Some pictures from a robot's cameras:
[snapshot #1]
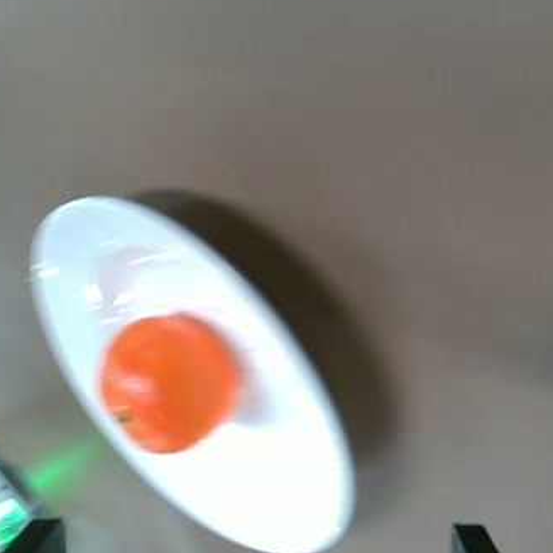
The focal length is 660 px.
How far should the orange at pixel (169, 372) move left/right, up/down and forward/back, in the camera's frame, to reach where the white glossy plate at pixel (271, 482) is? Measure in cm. right 4.6cm / down 6.5cm / forward 4.6cm
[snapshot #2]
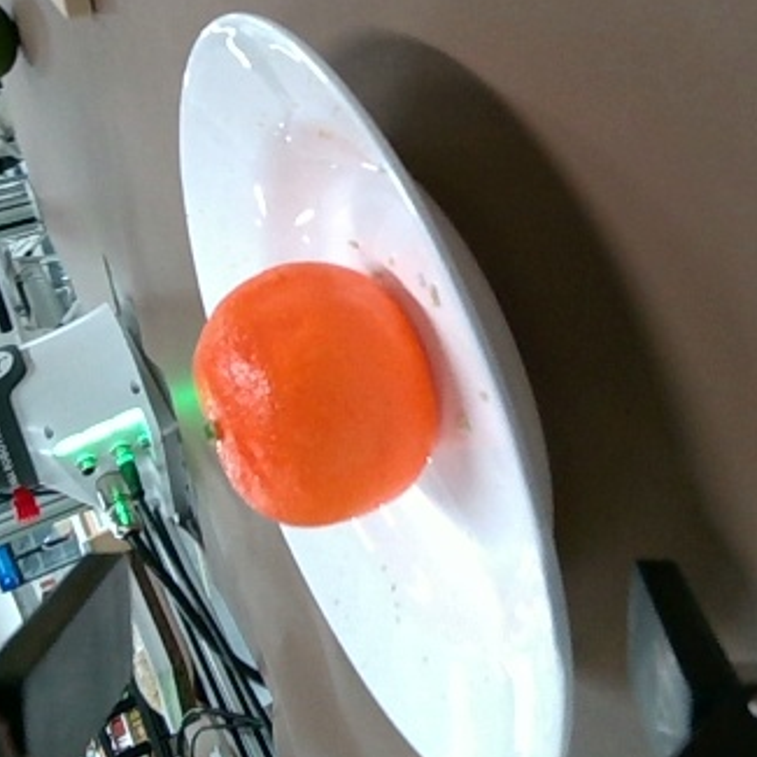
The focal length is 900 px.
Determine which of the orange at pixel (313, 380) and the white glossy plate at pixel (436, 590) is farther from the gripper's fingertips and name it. the white glossy plate
